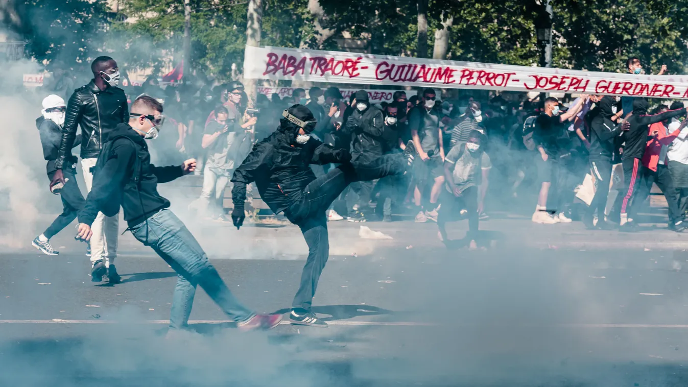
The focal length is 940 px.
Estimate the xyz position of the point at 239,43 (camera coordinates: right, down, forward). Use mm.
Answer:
(-4108, -5902, 36719)

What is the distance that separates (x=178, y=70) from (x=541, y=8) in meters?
24.7

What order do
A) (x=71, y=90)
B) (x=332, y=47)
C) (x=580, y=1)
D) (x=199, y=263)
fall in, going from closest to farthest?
1. (x=199, y=263)
2. (x=71, y=90)
3. (x=580, y=1)
4. (x=332, y=47)

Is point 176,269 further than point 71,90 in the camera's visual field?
No

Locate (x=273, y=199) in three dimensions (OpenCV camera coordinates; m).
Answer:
(-0.50, 0.05, 6.69)

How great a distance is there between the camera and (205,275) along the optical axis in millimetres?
5934

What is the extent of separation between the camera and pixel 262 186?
6691 mm

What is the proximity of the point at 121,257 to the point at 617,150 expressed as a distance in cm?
657

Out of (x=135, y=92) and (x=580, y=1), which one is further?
(x=580, y=1)

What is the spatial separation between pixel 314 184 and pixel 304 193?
11 centimetres

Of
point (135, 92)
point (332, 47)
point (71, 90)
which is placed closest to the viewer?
point (71, 90)

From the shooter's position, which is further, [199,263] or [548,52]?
[548,52]

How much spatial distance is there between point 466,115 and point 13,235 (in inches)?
210

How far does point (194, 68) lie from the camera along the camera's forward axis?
43719 millimetres

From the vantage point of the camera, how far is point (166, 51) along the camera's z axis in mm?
45844

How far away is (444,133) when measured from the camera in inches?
527

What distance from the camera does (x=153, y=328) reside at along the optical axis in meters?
6.44

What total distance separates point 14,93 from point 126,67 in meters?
24.9

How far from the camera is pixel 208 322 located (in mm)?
6633

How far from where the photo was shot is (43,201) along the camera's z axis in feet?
42.3

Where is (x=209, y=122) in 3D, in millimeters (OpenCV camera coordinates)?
(-1732, -909, 12023)

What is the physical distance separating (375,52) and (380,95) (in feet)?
59.7

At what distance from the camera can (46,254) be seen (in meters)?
9.35
